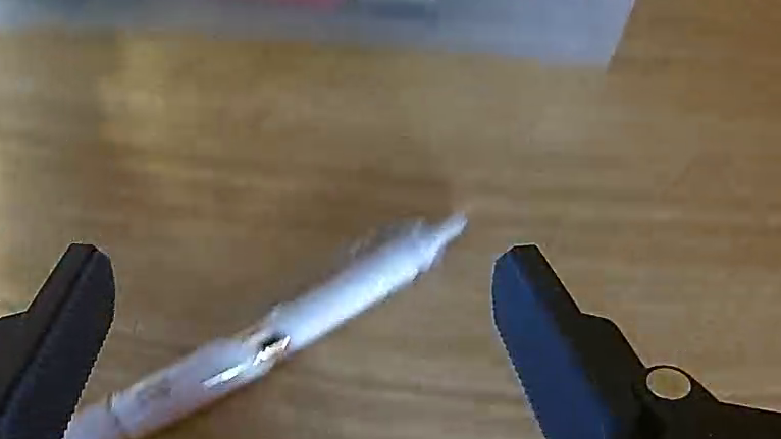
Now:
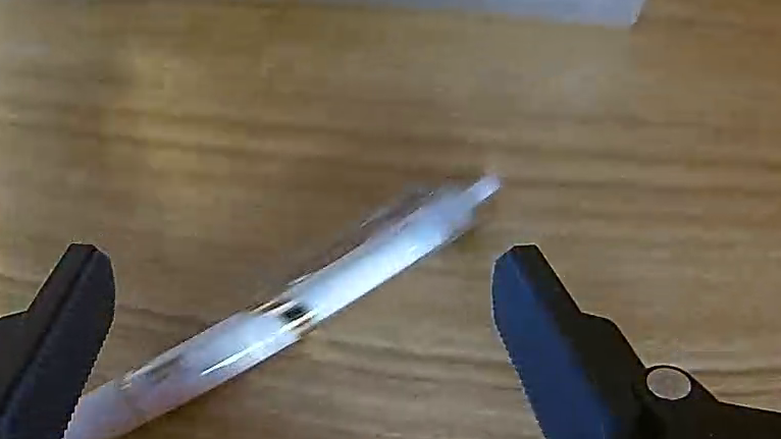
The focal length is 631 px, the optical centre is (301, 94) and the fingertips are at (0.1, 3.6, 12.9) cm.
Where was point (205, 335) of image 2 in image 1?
[196, 356]
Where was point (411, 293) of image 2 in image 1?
[385, 326]
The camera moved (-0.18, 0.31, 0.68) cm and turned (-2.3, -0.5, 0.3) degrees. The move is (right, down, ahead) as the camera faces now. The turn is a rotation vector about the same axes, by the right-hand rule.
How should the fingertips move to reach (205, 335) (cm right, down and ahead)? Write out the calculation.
Match in image 1: (196, 356)
Lens distortion: too large to triangulate
Depth ≈ 12.2 cm
Right of the camera ≈ -2.0 cm
Down from the camera ≈ 5.0 cm
From the fingertips = (right, down, depth) - fingertips = (-2.0, 5.0, 12.2) - (0.1, 3.6, 12.9) = (-2.1, 1.4, -0.7) cm
Is that point where the fingertips would close? maybe
